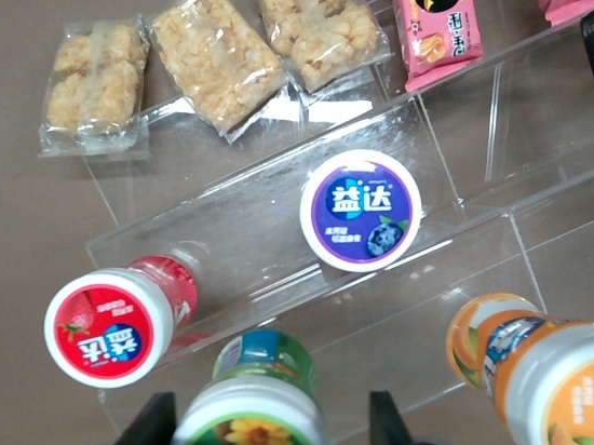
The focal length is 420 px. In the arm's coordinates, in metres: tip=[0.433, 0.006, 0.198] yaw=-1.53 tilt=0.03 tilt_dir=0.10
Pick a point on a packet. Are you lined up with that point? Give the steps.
Packet: at (437, 29)
Going straight down, the gripper lands at: (275, 402)
Gap right in the image ≈ 0.104 m
Gap up in the image ≈ 0.191 m
Image right, in the arm's axes = (cos(yaw), sin(yaw)) = (cos(-1.53), sin(-1.53)) = (0.041, -0.999)
Image up, in the arm's axes = (-sin(yaw), cos(yaw)) = (0.999, 0.041)
Move = gap right × image right + gap up × image up = 0.104 × (0.041, -0.999) + 0.191 × (0.999, 0.041) = (0.195, -0.096) m
Target = tip + move = (0.433, 0.006) + (0.195, -0.096) = (0.628, -0.090) m
Length of the move = √(0.195² + (-0.096)²) = 0.217 m
Lined up (within 0.02 m)? 0.217 ≥ 0.02, so no
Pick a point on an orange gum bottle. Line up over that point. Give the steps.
Orange gum bottle: at (562, 380)
Going straight down, the gripper lands at: (275, 402)
Gap right in the image ≈ 0.093 m
Gap up in the image ≈ 0.014 m
Image right, in the arm's axes = (cos(yaw), sin(yaw)) = (cos(-1.53), sin(-1.53)) = (0.041, -0.999)
Image up, in the arm's axes = (-sin(yaw), cos(yaw)) = (0.999, 0.041)
Move = gap right × image right + gap up × image up = 0.093 × (0.041, -0.999) + 0.014 × (0.999, 0.041) = (0.018, -0.092) m
Target = tip + move = (0.433, 0.006) + (0.018, -0.092) = (0.451, -0.086) m
Length of the move = √(0.018² + (-0.092)²) = 0.094 m
Lined up before moving (within 0.02 m)? 0.094 ≥ 0.02, so no
